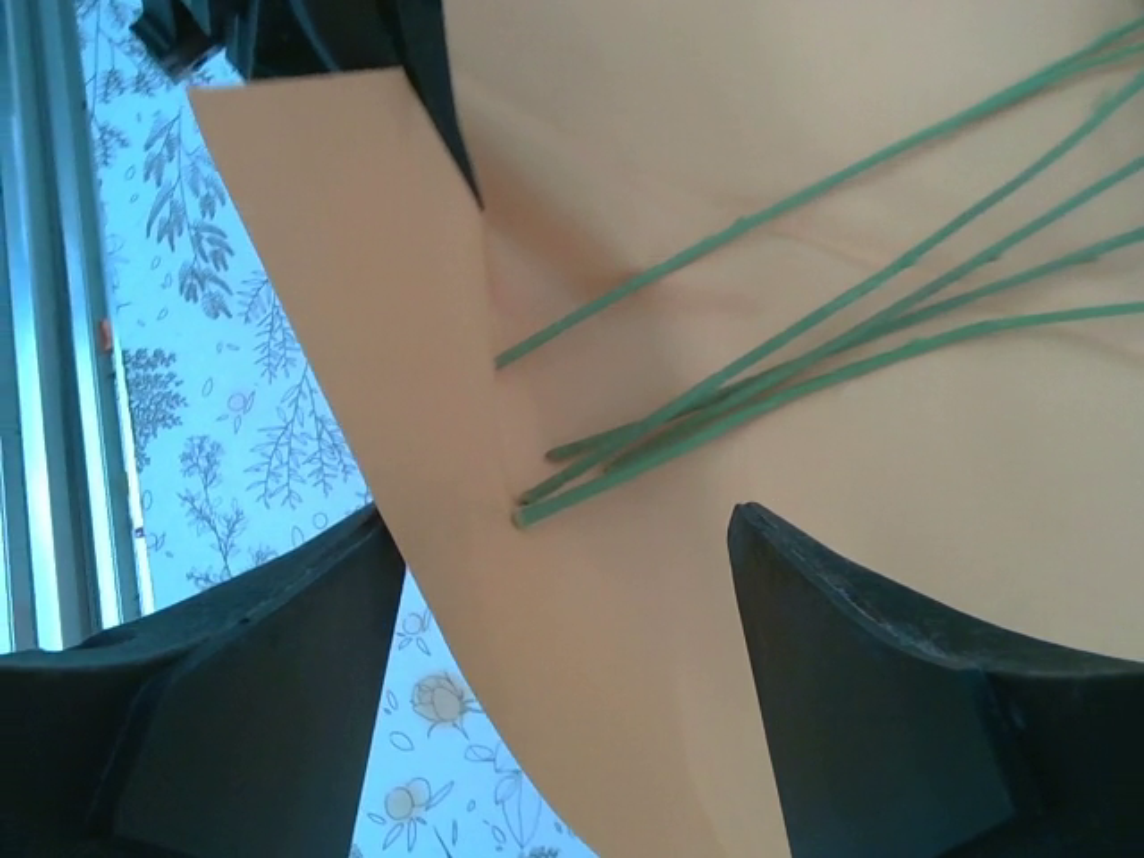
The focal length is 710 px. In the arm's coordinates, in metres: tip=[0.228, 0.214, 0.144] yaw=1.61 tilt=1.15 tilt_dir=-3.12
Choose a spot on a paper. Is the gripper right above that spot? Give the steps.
Paper: at (975, 472)
Where the gripper would land: (558, 569)
Offset right in the picture: about 0.175 m
Offset up in the picture: about 0.040 m
Picture right, in the arm's axes = (cos(yaw), sin(yaw)) = (cos(1.61), sin(1.61)) = (-0.039, 0.999)
Picture up, in the arm's axes = (-sin(yaw), cos(yaw)) = (-0.999, -0.039)
Move = offset right * picture right + offset up * picture up = 0.175 * (-0.039, 0.999) + 0.040 * (-0.999, -0.039) = (-0.047, 0.173) m
New position = tip + move = (0.228, 0.214) + (-0.047, 0.173) = (0.181, 0.387) m
Length of the move = sqrt((-0.047)^2 + 0.173^2) = 0.179 m
Lined up (within 0.02 m)? 0.179 >= 0.02, so no
